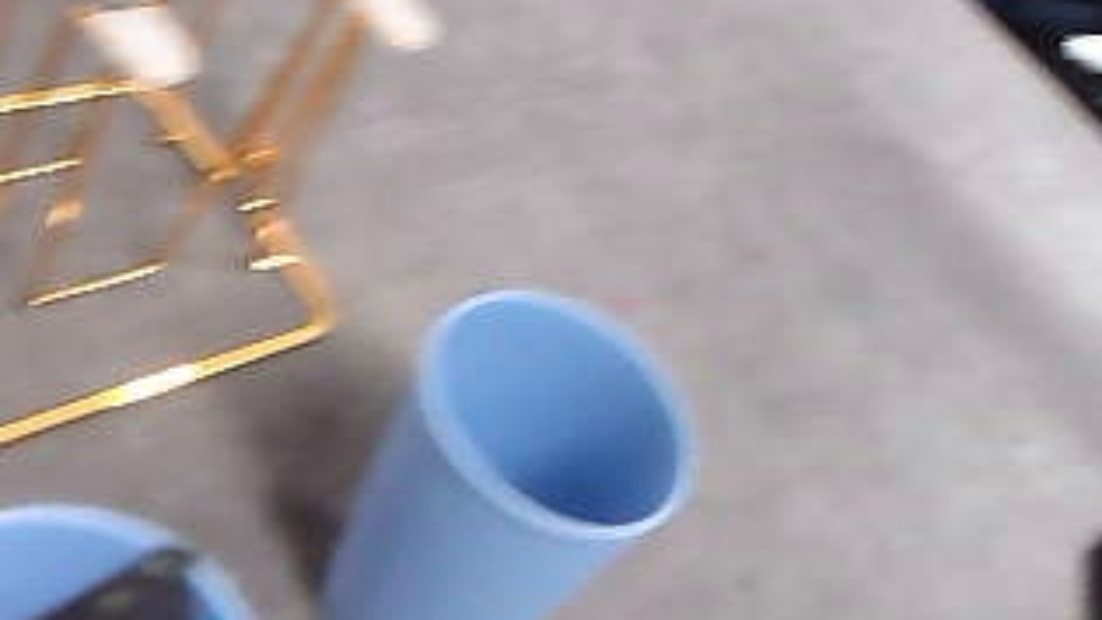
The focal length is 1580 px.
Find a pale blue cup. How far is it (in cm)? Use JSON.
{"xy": [533, 453], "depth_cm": 48.5}
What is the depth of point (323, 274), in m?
0.582
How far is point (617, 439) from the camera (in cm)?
47.0
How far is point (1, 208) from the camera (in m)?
0.529
